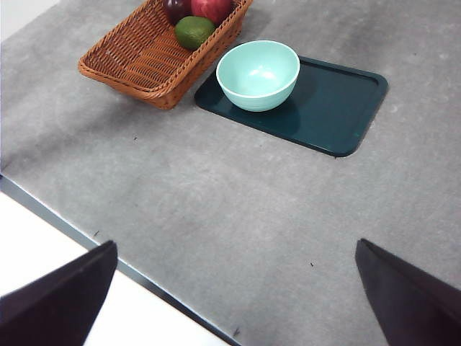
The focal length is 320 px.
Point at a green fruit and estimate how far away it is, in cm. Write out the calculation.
Position in the image: (192, 30)
Opposite edges: (179, 44), (205, 18)
Size in pixels = √((205 − 179)² + (44 − 18)²) = 37 px
Actual size ≈ 6.1 cm
Depth = focal length × actual size / size in pixels = 320 × 6.1 / 37 = 52.8 cm
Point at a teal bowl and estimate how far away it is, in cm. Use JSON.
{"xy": [256, 73], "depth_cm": 51.3}
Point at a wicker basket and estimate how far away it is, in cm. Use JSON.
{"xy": [140, 59], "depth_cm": 59.6}
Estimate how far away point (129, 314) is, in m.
0.36
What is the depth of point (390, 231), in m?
0.37
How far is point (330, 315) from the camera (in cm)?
33.0
